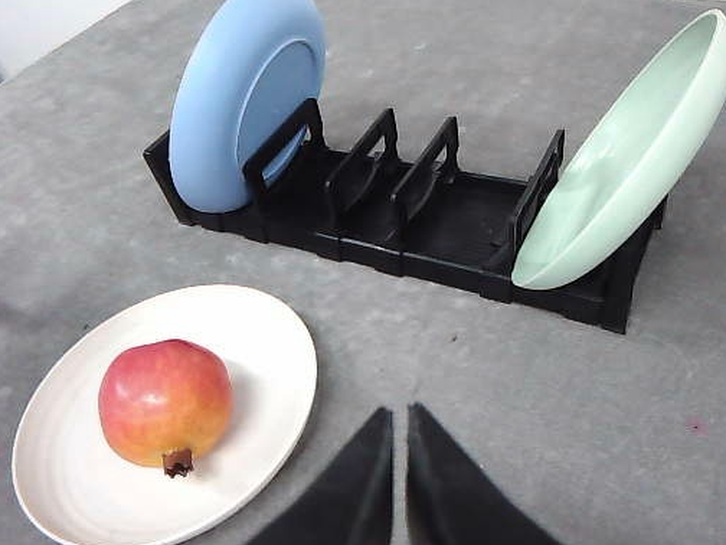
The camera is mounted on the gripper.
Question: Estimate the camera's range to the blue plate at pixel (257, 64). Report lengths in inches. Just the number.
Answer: 18.5

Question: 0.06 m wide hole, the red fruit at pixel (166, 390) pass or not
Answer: No

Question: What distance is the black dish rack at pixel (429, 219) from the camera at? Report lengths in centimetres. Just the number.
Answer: 53.5

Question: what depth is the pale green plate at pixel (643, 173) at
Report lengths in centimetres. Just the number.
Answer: 32.2

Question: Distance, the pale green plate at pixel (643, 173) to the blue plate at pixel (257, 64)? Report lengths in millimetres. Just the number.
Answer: 285

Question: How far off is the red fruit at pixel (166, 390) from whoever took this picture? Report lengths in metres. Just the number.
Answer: 0.384

